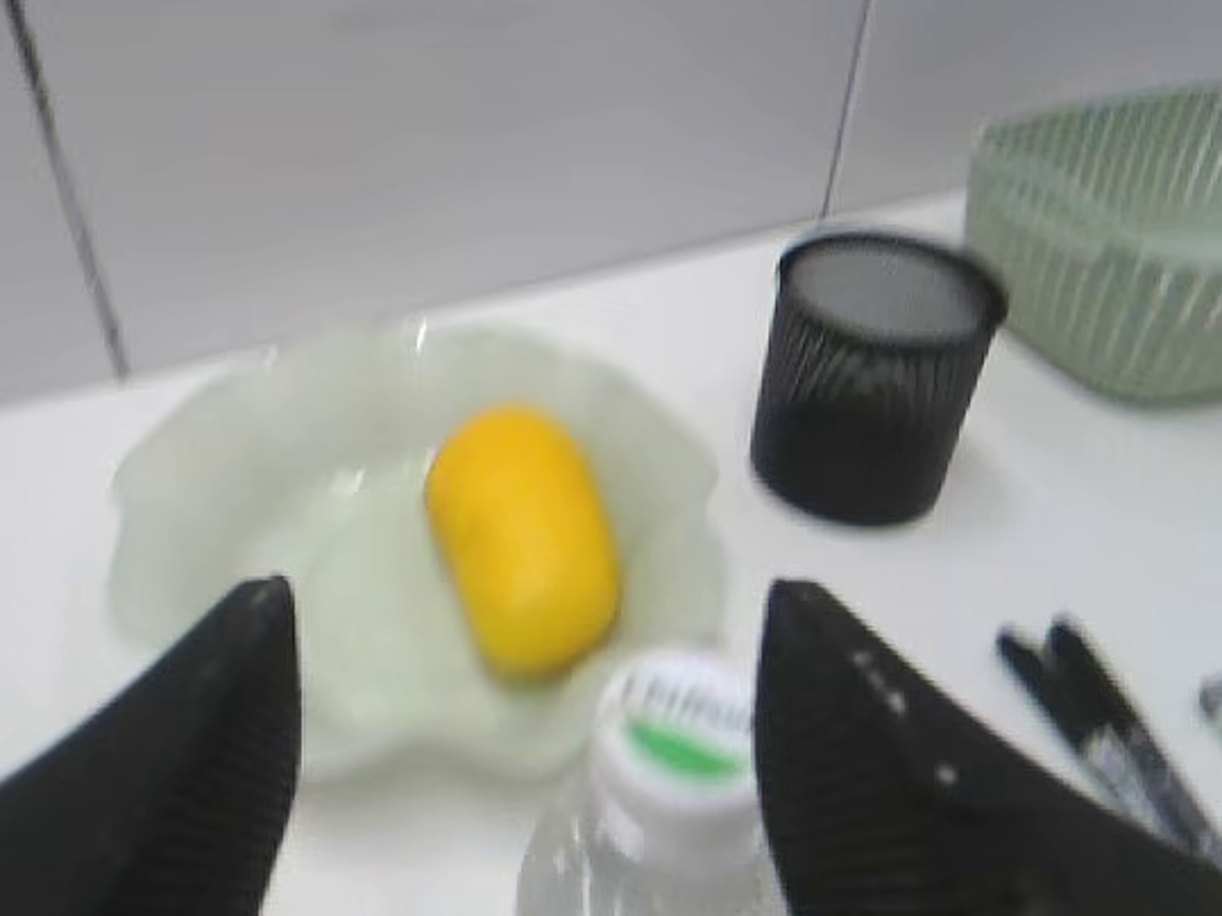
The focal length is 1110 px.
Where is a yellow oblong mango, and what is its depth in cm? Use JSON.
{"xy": [515, 509], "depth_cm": 37.8}
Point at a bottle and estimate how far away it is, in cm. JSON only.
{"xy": [647, 855], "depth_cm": 18.5}
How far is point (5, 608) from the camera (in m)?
0.41
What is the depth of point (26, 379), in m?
0.50
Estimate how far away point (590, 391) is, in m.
0.44
